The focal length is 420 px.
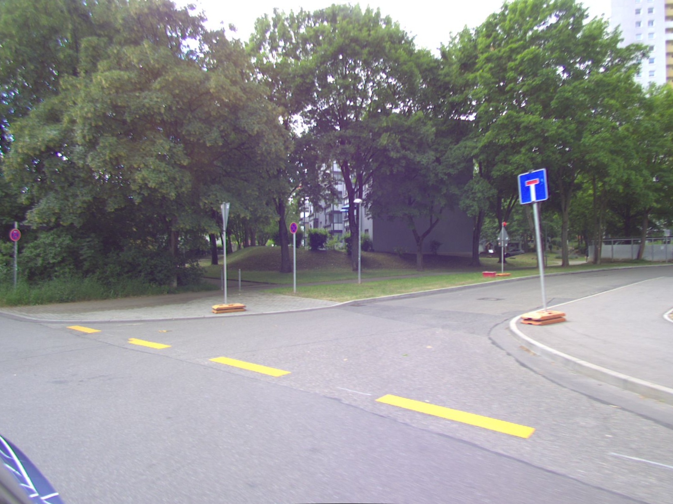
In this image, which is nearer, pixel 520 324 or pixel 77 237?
pixel 520 324

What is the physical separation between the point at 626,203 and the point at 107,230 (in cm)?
4443

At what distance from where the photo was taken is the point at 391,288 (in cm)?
1797

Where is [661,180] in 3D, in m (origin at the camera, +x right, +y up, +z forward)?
(25.68, 5.48, 32.43)

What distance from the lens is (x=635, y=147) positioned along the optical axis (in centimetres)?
3110

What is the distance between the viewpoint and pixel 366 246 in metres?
43.4

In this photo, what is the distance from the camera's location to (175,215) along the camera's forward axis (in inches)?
741

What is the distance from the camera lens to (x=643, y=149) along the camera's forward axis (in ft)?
101

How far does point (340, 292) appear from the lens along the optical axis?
1592cm

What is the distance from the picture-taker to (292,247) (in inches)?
1693

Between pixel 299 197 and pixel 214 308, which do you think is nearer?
pixel 214 308

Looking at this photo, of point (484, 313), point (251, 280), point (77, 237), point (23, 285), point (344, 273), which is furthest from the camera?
point (344, 273)

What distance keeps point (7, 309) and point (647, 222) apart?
147ft

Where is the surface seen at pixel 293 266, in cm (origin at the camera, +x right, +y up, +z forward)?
(-384, -126, 3785)

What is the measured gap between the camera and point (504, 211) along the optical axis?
150ft

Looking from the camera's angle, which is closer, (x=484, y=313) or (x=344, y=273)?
(x=484, y=313)

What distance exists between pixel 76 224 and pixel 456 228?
37093mm

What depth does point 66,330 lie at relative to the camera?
9.47m

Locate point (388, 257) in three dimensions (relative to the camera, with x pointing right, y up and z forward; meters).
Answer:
(5.24, -0.57, 41.58)

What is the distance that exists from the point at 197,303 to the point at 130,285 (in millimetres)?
5123

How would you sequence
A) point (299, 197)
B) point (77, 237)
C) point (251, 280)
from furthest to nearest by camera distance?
point (299, 197)
point (251, 280)
point (77, 237)

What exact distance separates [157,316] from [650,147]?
35.4m

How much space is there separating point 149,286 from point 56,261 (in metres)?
3.44
